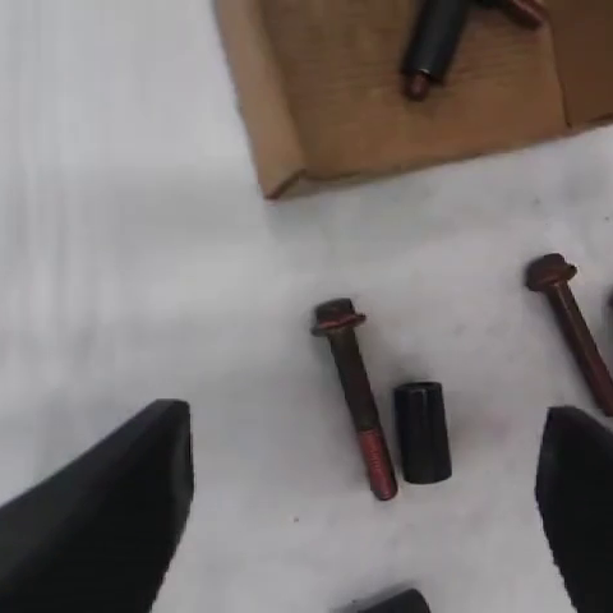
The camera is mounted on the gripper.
<question>How long is the black sleeve, as best you can tell?</question>
<answer>About 3.5 centimetres</answer>
<question>How far away from the viewer does the black sleeve sit?</question>
<answer>About 22.0 centimetres</answer>
<question>Estimate the black sleeve's real width, not how big it looks in the image.</question>
<answer>About 1.7 centimetres</answer>
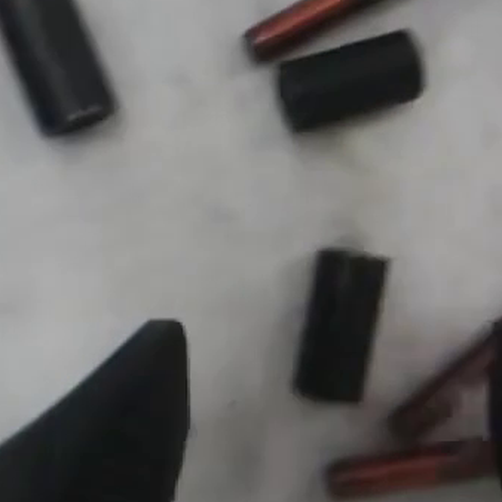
<question>How long is the sleeves, as best you can tell?</question>
<answer>About 3.6 centimetres</answer>
<question>How far away from the viewer does the sleeves sit?</question>
<answer>About 17.2 centimetres</answer>
<question>Estimate the sleeves's real width, not how big it looks in the image.</question>
<answer>About 1.7 centimetres</answer>
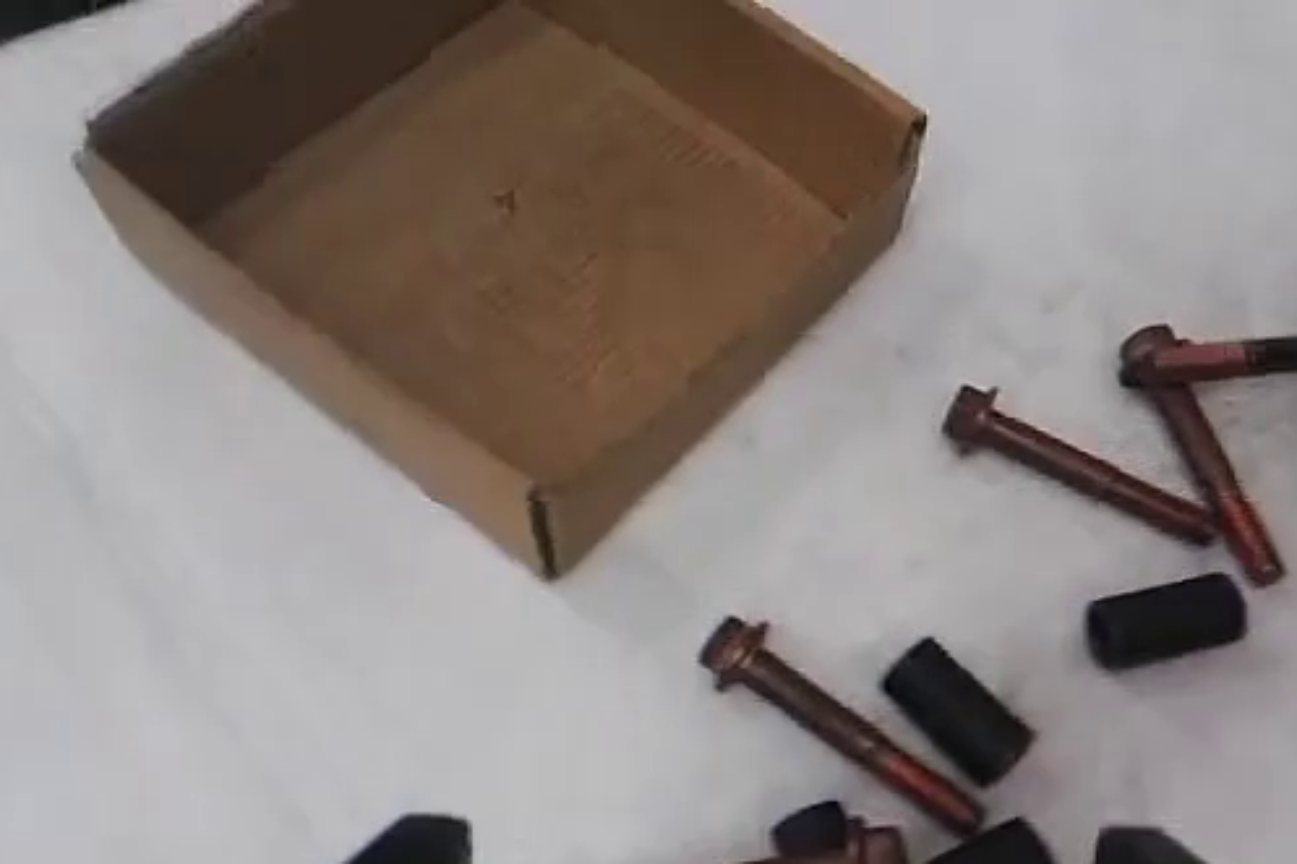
<question>How long is the sleeve, as best you can tell?</question>
<answer>About 3.8 centimetres</answer>
<question>How far away from the viewer does the sleeve sit?</question>
<answer>About 29.8 centimetres</answer>
<question>Estimate the sleeve's real width, not how big it looks in the image.</question>
<answer>About 1.7 centimetres</answer>
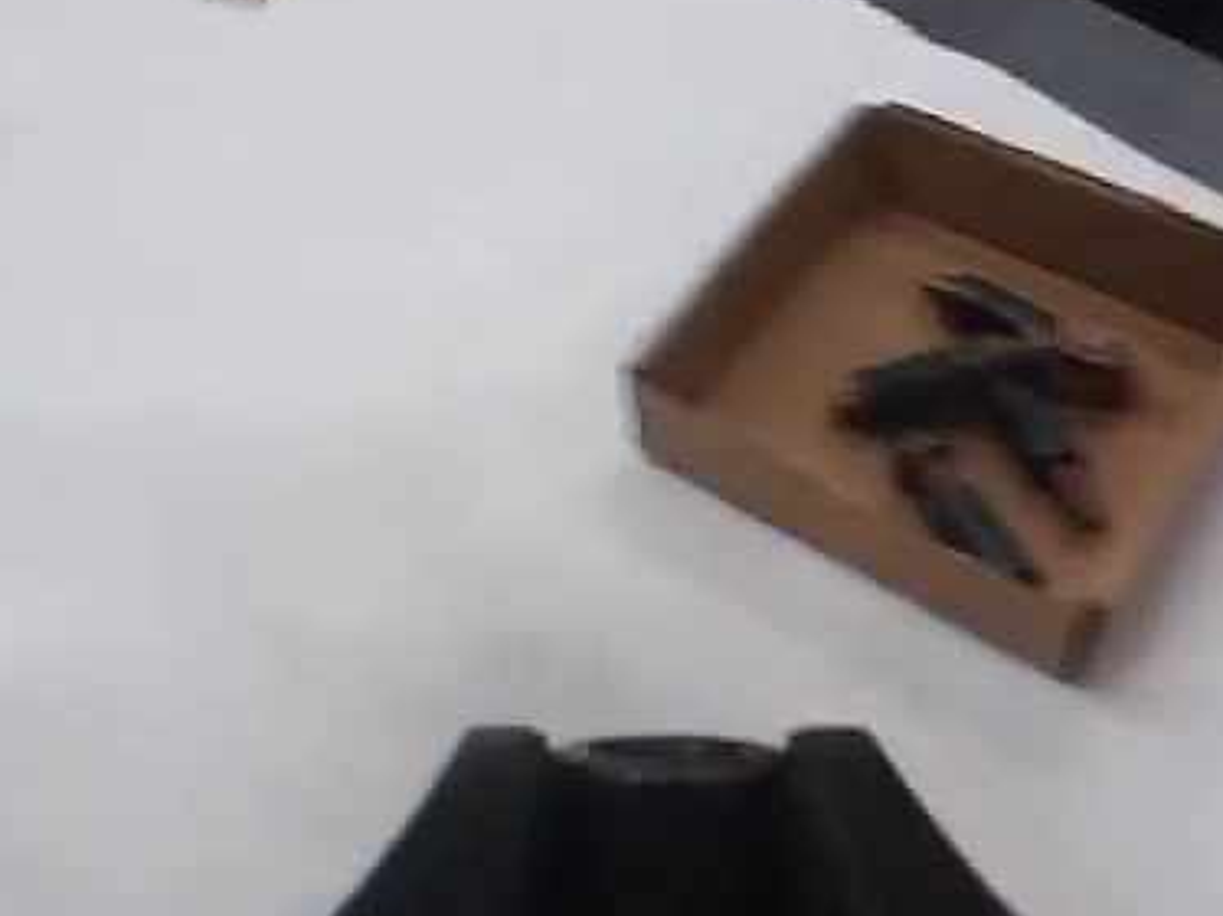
<question>How far away from the viewer does the box sit?</question>
<answer>About 53.4 centimetres</answer>
<question>Estimate the box's real width, not how big it looks in the image.</question>
<answer>About 16.3 centimetres</answer>
